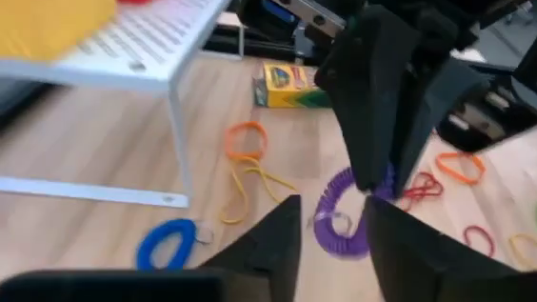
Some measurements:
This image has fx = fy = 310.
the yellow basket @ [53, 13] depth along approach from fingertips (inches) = 3.9
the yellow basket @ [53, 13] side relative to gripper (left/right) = left
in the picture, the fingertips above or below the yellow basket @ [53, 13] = below
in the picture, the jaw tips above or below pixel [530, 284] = above
